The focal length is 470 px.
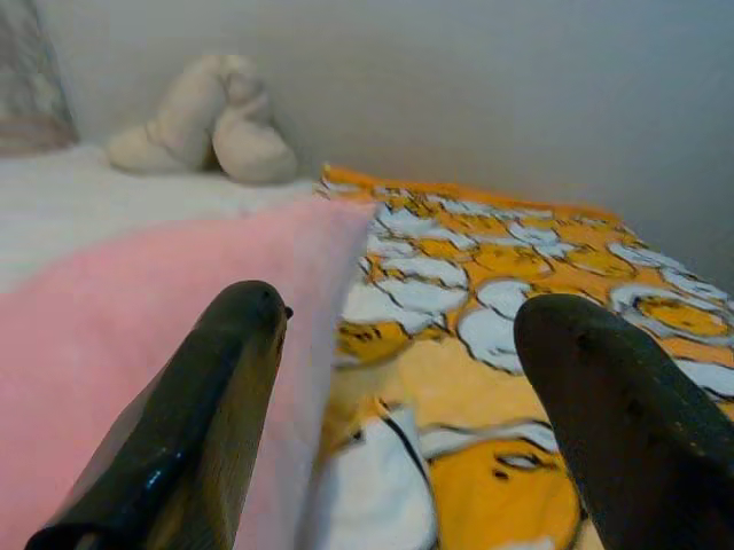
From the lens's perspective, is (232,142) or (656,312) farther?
(232,142)

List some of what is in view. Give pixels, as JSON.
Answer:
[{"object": "pillow", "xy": [139, 332]}]

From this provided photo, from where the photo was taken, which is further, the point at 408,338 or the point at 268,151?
the point at 268,151

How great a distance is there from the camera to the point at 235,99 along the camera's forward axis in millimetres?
1154

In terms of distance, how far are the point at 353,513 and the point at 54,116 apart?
4.963ft

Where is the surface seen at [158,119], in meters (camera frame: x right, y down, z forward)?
(-0.522, -0.387, 1.172)

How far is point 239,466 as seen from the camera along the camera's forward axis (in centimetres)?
7.1

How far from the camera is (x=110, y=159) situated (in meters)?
1.174

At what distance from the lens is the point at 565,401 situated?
85 millimetres

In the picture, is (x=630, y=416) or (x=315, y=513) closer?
(x=630, y=416)

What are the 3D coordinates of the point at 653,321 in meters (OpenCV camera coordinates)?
(0.397, 0.067, 0.639)

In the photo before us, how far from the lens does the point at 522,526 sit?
1.009ft

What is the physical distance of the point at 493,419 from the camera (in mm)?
407

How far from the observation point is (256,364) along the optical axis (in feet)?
0.263

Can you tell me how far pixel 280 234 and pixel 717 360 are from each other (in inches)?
21.62

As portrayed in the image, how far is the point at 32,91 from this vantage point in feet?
4.137

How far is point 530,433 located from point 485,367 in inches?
4.21

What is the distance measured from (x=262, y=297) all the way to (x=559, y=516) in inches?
12.38
